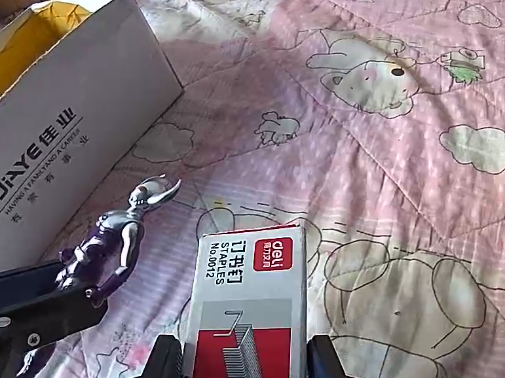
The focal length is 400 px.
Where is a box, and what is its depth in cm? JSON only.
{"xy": [247, 331], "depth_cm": 11.9}
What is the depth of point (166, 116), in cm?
35.6
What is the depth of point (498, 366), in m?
0.171
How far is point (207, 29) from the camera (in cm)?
42.1
